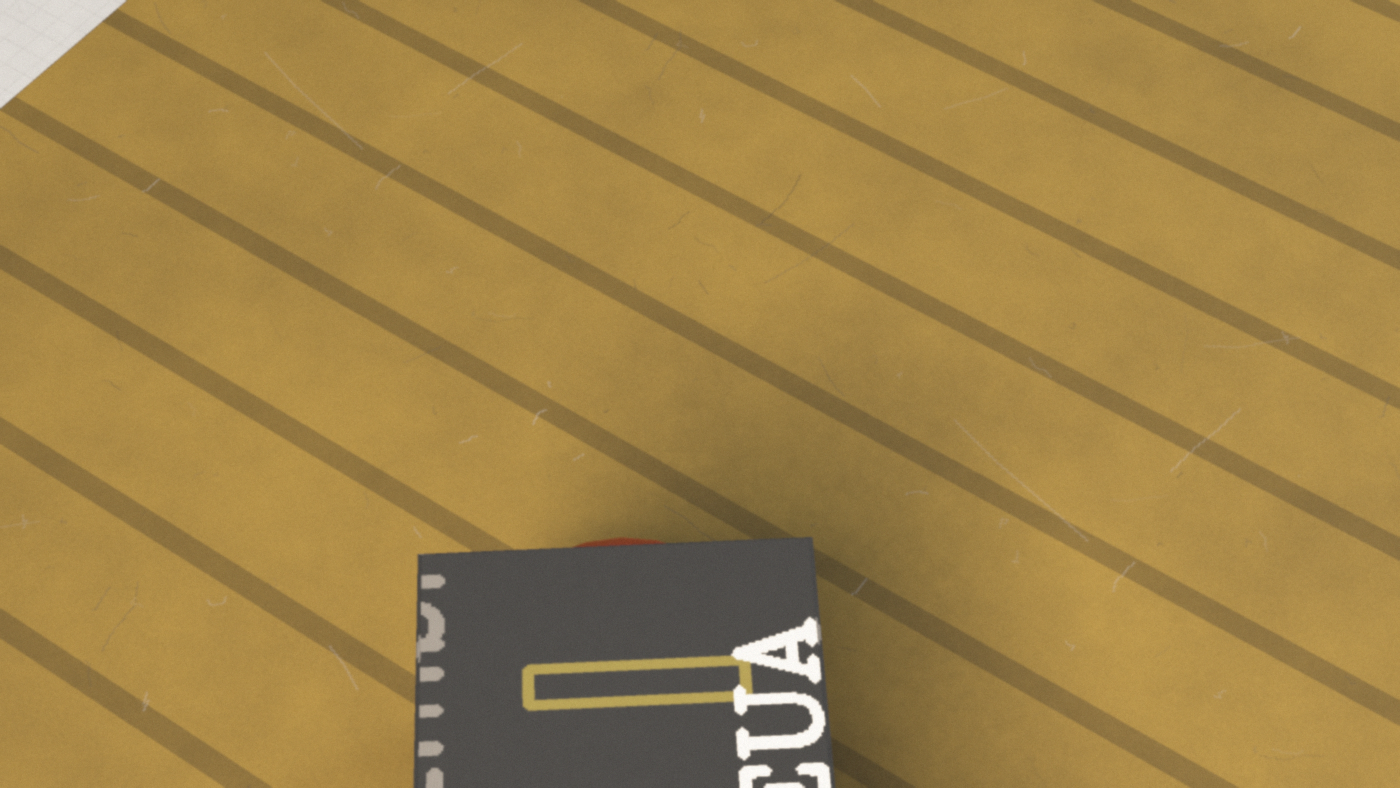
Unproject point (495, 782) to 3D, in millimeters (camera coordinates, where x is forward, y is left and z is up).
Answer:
(410, 31, -60)

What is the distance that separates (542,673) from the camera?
0.421 metres

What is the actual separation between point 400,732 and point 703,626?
19.4 cm

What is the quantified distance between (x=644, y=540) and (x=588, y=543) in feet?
0.039

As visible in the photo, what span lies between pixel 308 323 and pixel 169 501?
6.2cm

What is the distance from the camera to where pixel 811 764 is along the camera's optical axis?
41.1 cm

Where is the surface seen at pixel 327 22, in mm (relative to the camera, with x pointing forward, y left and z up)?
(742, 104, 103)

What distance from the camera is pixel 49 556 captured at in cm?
63.3

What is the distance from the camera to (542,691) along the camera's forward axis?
16.51 inches

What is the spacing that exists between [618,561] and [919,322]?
255 millimetres

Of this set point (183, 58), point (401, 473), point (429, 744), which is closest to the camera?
point (429, 744)

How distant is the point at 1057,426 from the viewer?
655 mm

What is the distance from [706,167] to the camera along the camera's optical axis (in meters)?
0.708

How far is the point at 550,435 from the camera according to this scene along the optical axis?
65.4 cm

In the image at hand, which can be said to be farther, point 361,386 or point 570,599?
point 361,386

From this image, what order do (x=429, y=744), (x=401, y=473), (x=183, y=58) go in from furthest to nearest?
(x=183, y=58)
(x=401, y=473)
(x=429, y=744)

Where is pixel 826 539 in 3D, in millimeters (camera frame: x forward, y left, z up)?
(635, -30, -35)

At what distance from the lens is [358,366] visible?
668mm

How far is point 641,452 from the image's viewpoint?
65.1 cm

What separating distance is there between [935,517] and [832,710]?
0.059 m

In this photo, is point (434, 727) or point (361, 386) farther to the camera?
point (361, 386)

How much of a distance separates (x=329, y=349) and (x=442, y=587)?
0.249 m

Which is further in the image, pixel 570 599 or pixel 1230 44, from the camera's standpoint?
pixel 1230 44
